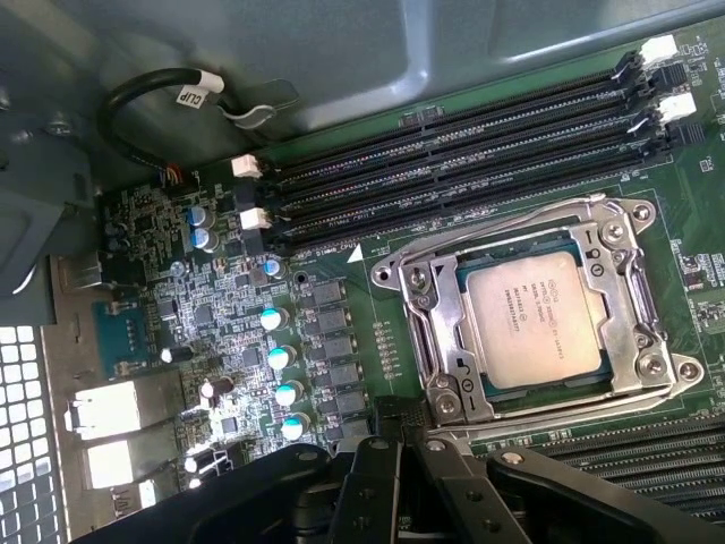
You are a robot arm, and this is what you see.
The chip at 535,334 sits 6 inches from the camera.
